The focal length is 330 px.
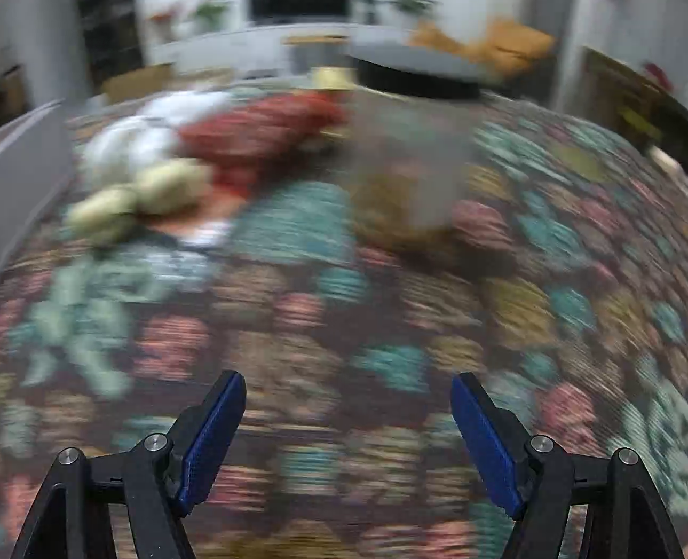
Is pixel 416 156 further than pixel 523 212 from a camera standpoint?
No

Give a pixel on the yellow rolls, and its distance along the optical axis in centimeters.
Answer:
[136,197], 19.6 centimeters

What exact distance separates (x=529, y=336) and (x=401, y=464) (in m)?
0.104

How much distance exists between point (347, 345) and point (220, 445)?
9.0 cm

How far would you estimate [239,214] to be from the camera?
0.722ft

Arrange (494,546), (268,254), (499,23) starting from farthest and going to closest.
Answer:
(499,23) > (268,254) > (494,546)

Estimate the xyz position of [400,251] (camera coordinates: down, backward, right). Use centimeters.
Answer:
(-1.8, -20.8, 3.6)

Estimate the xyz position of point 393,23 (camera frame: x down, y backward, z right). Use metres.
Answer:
(-2.147, -2.137, 0.407)

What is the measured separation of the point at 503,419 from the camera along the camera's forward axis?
8.2 centimetres

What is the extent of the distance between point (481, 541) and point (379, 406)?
8.2 cm

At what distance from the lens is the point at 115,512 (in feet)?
0.319

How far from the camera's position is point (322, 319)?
0.571 ft

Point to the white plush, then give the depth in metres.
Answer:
[147,138], 0.218 metres

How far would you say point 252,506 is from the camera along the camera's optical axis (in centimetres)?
11.1

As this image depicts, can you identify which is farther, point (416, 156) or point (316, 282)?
point (316, 282)

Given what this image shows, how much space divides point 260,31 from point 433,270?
2.885m

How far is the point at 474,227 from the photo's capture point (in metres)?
0.228

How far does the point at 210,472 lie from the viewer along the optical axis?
7.3 centimetres

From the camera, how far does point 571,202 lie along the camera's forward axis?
0.267 metres
